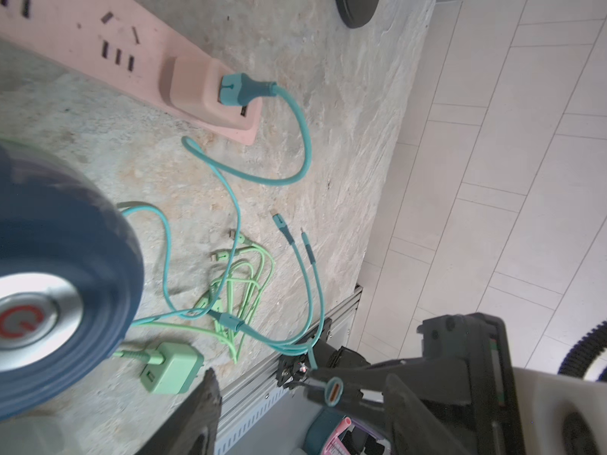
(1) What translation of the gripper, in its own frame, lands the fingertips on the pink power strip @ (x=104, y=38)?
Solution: Left by 10.3 cm, up by 11.6 cm, forward by 10.0 cm
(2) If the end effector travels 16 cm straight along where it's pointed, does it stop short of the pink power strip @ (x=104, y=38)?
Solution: No
